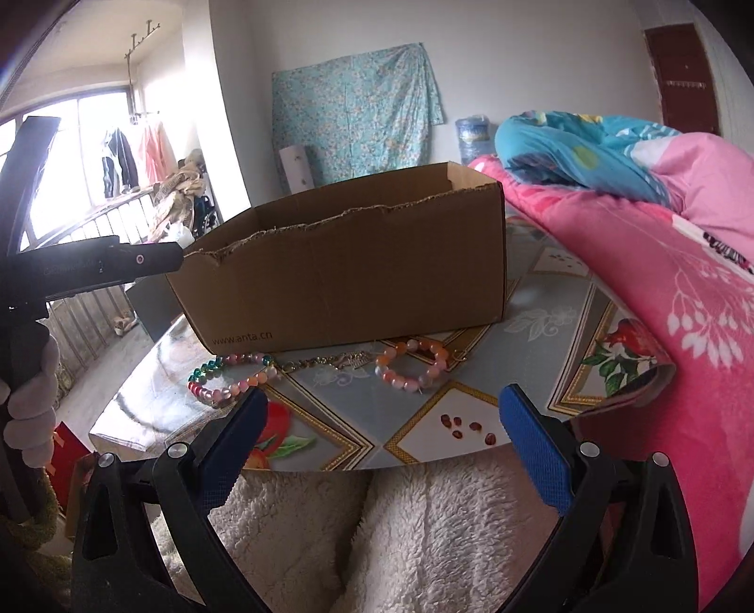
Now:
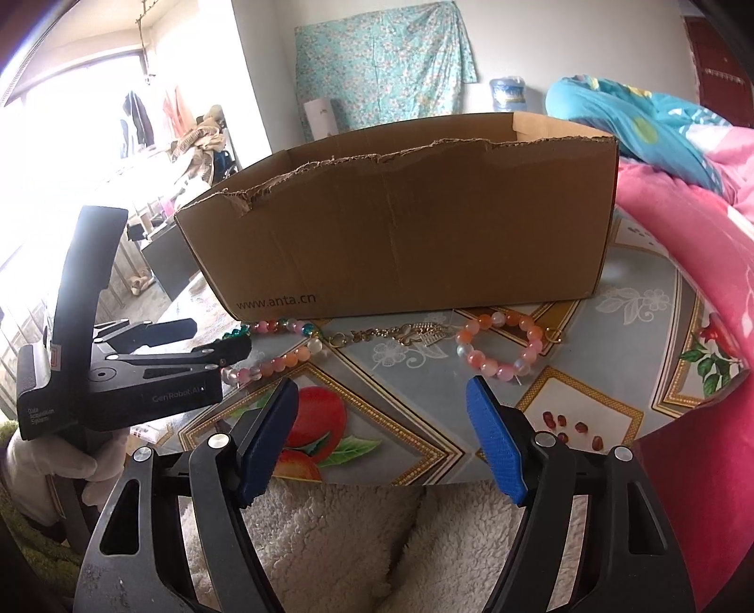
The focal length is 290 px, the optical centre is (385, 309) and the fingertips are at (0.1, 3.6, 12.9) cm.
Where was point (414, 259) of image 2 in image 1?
[344, 306]
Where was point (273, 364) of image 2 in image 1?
[239, 386]
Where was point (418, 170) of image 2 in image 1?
[336, 234]
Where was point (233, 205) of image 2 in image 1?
[207, 262]
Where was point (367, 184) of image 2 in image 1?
[301, 246]
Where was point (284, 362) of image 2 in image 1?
[247, 384]
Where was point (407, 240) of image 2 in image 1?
[337, 292]
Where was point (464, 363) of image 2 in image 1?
[380, 380]
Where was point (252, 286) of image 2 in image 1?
[224, 326]
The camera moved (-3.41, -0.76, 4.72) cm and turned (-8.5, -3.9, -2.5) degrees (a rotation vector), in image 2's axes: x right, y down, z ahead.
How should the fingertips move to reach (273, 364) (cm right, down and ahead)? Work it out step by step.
Match in image 1: (239, 386)
Lens distortion: too large to triangulate
Estimated depth ≈ 18.8 cm
Right of the camera ≈ -7.8 cm
Down from the camera ≈ 3.8 cm
From the fingertips = (right, down, depth) − fingertips = (-7.8, 3.8, 18.8) − (0.1, 3.6, 12.9) = (-7.9, 0.2, 5.9) cm
Between the fingers? no
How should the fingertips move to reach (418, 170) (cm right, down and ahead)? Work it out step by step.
Match in image 1: (336, 234)
Lens distortion: too large to triangulate
Estimated depth ≈ 13.1 cm
Right of the camera ≈ 1.6 cm
Down from the camera ≈ -6.9 cm
From the fingertips = (right, down, depth) − fingertips = (1.6, -6.9, 13.1) − (0.1, 3.6, 12.9) = (1.5, -10.5, 0.2) cm
Between the fingers? no
